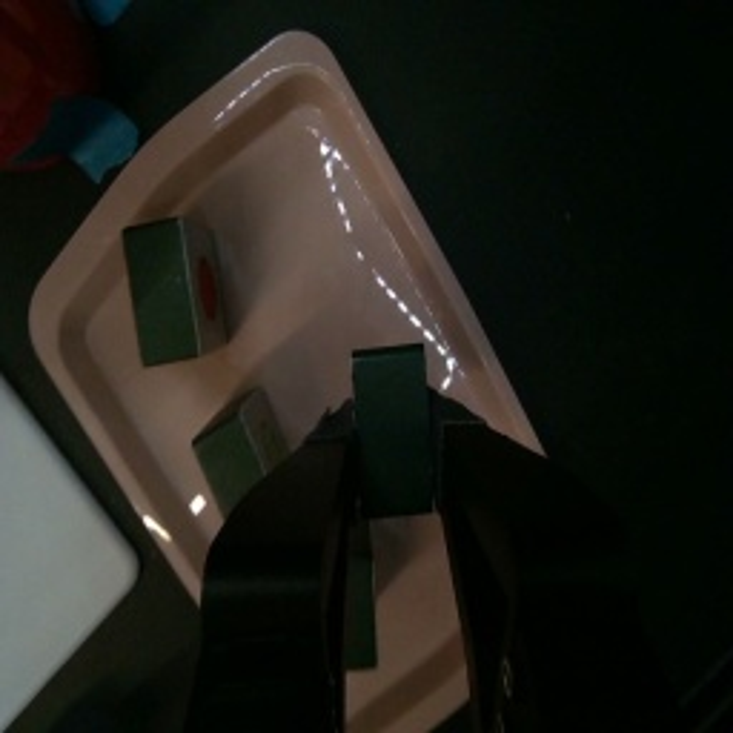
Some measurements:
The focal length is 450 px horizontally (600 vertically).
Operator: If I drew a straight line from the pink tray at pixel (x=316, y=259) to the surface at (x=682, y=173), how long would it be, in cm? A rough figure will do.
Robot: Close to 16 cm.
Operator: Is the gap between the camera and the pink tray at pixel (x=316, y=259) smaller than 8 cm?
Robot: no
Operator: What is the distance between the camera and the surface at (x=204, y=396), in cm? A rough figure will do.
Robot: Somewhere near 19 cm.
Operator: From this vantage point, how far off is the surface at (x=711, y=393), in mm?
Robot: The surface at (x=711, y=393) sits about 202 mm away.
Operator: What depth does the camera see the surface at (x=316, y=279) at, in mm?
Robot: Looks like 186 mm.
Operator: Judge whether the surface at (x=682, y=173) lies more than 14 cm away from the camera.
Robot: yes
